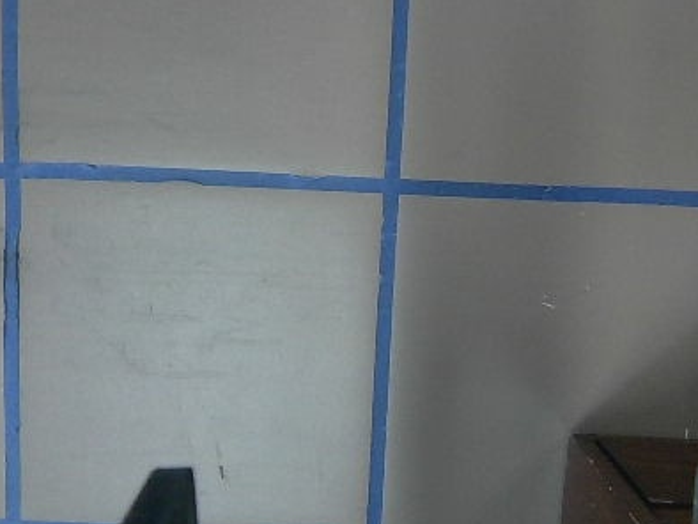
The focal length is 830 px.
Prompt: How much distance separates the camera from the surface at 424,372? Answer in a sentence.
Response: The estimated depth of the surface at 424,372 from the camera is 54 cm.

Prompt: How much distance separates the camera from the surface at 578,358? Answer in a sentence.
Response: The estimated depth of the surface at 578,358 from the camera is 54 cm.

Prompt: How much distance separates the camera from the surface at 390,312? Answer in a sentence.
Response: The estimated depth of the surface at 390,312 from the camera is 54 cm.

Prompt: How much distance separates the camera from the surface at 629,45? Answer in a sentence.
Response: The estimated depth of the surface at 629,45 from the camera is 51 cm.

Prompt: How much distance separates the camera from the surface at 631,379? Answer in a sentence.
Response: The estimated depth of the surface at 631,379 from the camera is 54 cm.

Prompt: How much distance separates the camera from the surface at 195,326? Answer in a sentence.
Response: The estimated depth of the surface at 195,326 from the camera is 54 cm.

